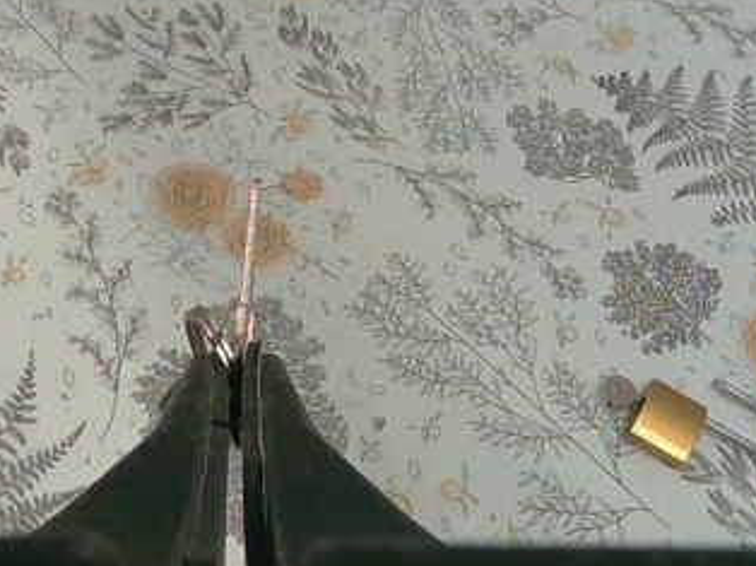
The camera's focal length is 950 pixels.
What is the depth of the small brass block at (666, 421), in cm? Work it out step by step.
True size ≈ 2.6 cm
Edges: (641, 409), (697, 437)
Size in pixels = sqrt((697 - 641)^2 + (437 - 409)^2) = 63 px
Distance from the camera = focal length * true size / size in pixels = 950 * 2.6 / 63 = 39.2 cm
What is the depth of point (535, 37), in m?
0.527
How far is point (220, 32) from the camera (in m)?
0.523
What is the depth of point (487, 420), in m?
0.415
